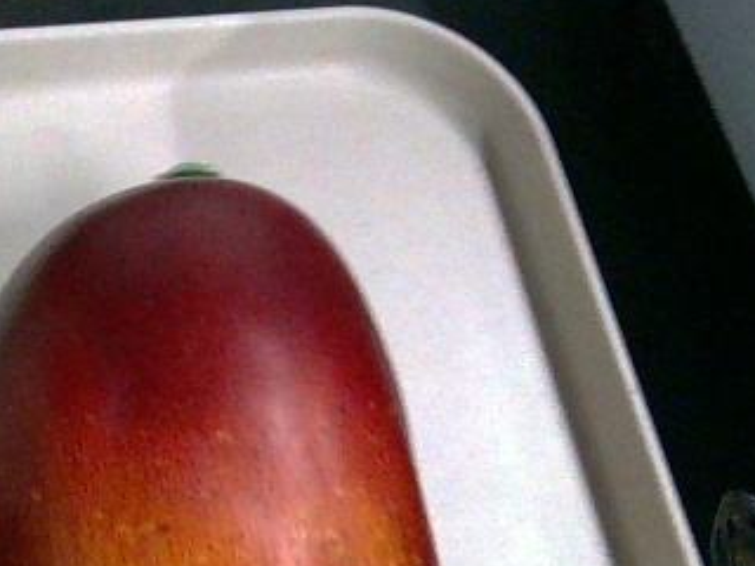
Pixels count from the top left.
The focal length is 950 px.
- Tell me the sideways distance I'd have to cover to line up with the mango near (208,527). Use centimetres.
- left 1.2 cm
